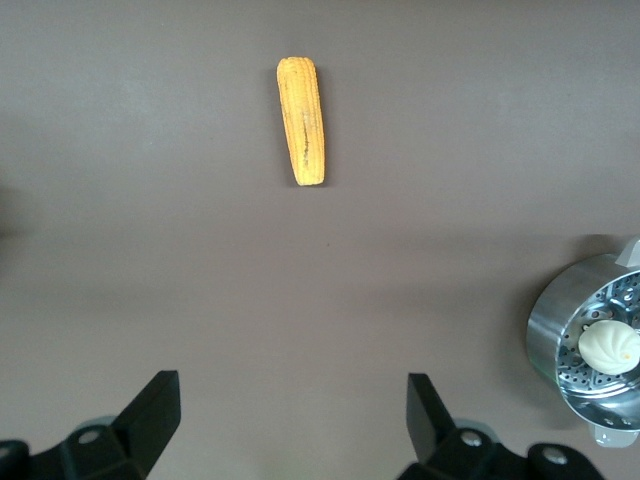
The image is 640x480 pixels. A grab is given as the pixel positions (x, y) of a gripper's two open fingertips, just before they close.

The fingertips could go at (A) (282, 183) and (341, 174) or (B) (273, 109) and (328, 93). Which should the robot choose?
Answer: B

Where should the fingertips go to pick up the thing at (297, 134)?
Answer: [[277, 128], [330, 120]]

